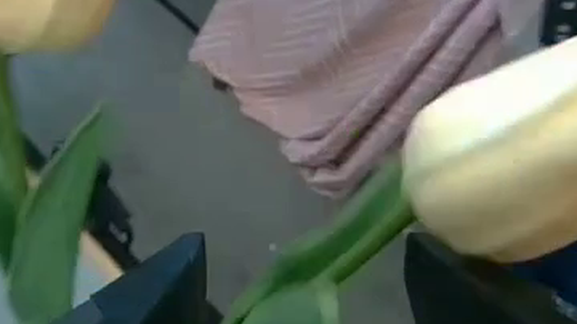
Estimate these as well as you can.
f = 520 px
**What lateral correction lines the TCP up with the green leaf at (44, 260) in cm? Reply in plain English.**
The side-to-side move that centers the gripper on the green leaf at (44, 260) is 7.1cm left.

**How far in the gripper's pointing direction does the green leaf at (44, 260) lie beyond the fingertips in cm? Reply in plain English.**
Only counting the approach direction, the green leaf at (44, 260) is forward of the fingertip plane by 3.1cm.

